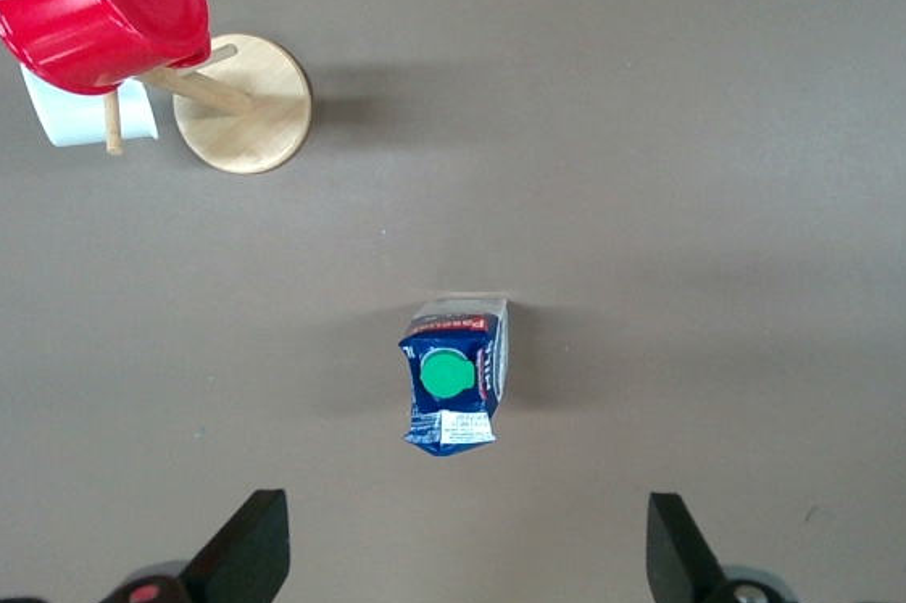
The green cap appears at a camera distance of 41.7 cm.
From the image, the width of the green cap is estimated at 3.6 cm.
